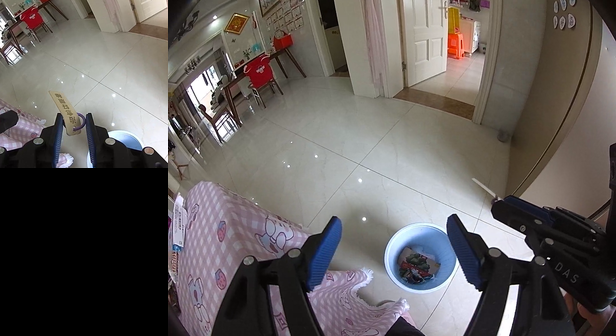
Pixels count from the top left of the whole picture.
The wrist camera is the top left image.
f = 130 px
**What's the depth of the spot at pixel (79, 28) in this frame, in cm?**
Around 214.7 centimeters.

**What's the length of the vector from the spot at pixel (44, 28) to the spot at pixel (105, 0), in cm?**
Around 226.2 centimeters.

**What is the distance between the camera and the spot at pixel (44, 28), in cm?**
Around 302.6 centimeters.

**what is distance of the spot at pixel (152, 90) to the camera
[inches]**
Around 32.8 inches.

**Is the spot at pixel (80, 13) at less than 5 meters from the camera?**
Yes.

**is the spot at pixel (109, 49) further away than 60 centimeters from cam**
Yes.

